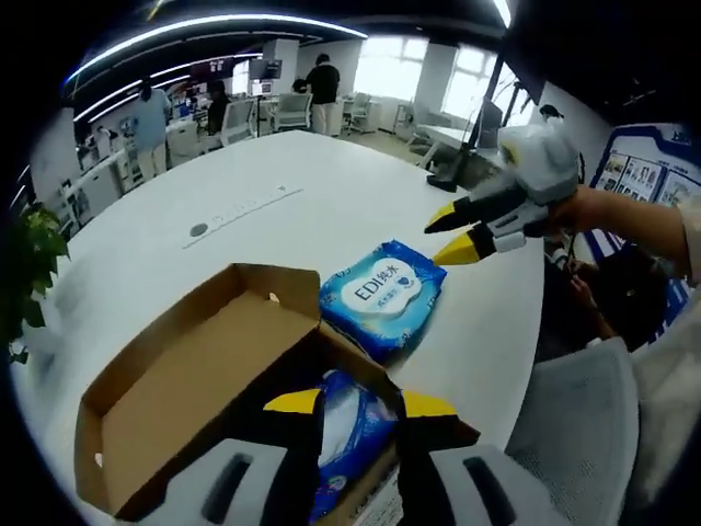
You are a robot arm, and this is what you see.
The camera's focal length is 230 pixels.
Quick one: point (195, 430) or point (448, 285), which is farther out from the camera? Point (448, 285)
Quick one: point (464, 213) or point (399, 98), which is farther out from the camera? Point (399, 98)
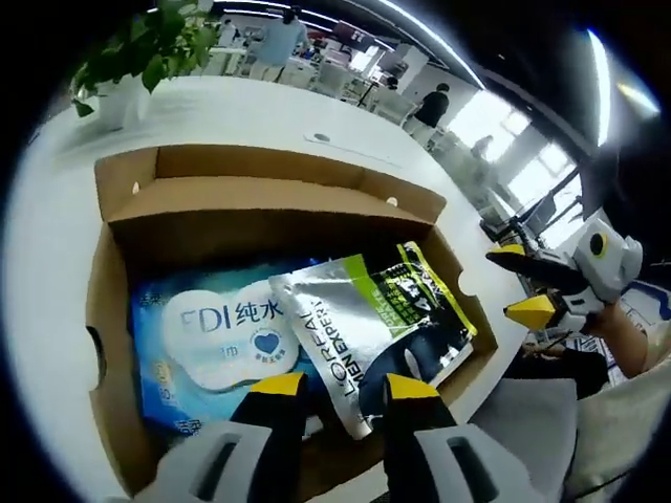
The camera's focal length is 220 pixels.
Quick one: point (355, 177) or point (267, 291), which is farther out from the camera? Point (355, 177)
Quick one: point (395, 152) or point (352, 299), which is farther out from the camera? Point (395, 152)
